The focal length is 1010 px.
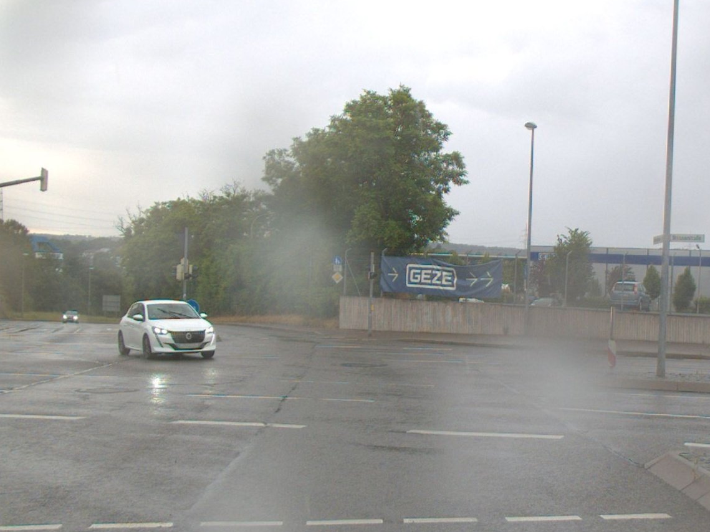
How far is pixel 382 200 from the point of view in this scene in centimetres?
4907

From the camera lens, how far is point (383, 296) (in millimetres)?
45196

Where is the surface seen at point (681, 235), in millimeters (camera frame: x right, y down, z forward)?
(6408, -580, 19358)

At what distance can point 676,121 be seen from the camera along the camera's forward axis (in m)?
19.5

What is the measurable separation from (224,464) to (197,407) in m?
5.20

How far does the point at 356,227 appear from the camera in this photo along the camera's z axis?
48.7 metres

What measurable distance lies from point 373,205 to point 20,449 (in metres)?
38.4

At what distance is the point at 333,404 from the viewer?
14724 mm

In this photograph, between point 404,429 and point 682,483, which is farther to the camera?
point 404,429

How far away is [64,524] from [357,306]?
39460 mm

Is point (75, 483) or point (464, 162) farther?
point (464, 162)

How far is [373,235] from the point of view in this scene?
4803 centimetres

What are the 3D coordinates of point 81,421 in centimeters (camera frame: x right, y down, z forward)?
(-336, 184, 1279)

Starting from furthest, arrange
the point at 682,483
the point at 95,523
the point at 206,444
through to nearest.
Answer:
the point at 206,444
the point at 682,483
the point at 95,523

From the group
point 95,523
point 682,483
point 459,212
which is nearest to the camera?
point 95,523

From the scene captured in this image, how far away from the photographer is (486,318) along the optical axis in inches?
1605

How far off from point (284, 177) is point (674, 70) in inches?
1653

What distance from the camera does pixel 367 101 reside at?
48509 mm

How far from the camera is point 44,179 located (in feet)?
140

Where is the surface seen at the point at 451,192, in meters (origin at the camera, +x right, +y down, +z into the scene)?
(4.97, -3.63, 51.76)

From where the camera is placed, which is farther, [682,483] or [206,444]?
[206,444]

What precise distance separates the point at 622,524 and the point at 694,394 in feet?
36.5

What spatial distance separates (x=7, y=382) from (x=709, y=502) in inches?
579
